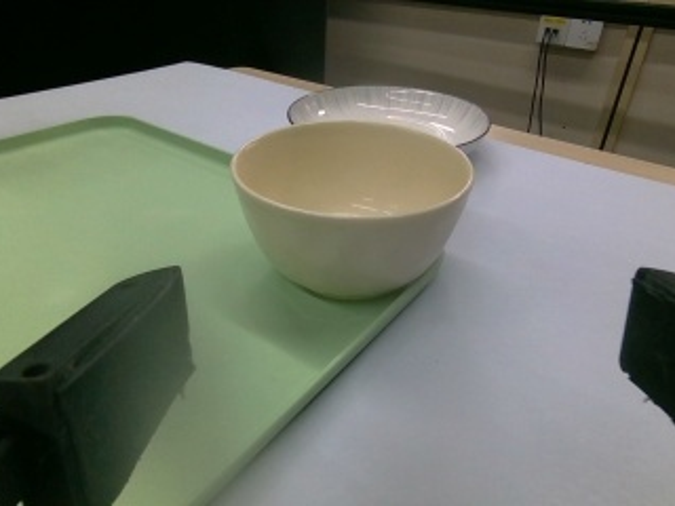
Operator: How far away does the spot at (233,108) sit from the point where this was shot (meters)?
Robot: 0.513
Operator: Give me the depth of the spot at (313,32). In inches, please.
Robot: 58.4
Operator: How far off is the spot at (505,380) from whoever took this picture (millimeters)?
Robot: 197
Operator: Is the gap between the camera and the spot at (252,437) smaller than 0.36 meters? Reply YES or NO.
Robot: YES
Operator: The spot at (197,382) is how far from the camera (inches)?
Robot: 7.8
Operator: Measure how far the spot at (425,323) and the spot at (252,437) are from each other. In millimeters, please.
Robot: 98
